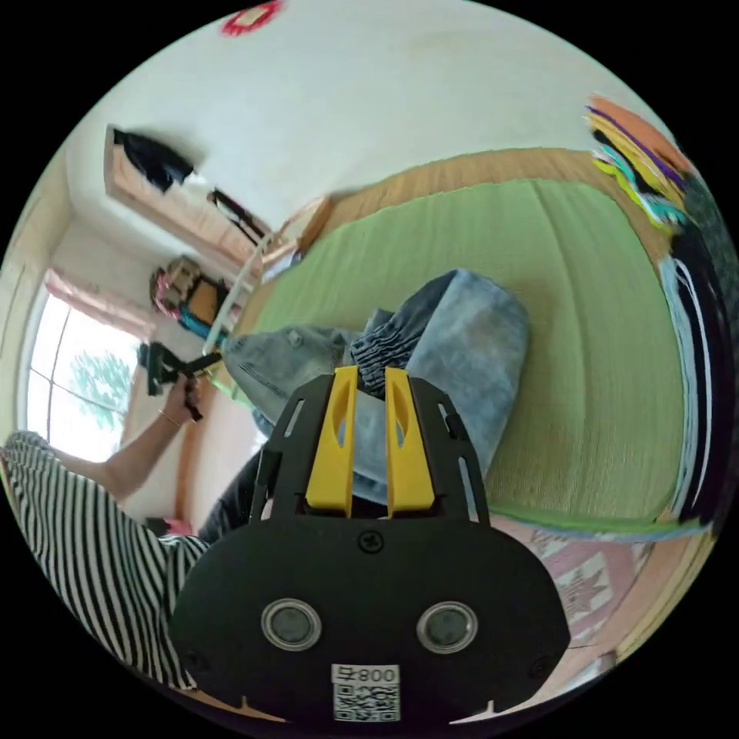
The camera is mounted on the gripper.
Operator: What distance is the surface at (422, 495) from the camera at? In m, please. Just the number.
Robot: 0.062
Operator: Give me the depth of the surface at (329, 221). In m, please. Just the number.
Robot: 0.806
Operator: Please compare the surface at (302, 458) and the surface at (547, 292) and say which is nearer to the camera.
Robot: surface at (302, 458)
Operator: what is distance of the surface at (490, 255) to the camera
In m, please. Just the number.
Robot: 0.353
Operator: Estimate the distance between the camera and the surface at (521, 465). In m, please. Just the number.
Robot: 0.236
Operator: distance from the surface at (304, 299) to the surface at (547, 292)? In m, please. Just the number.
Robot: 0.652
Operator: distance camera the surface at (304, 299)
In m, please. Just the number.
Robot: 0.661
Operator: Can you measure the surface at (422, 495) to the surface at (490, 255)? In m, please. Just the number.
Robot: 0.456
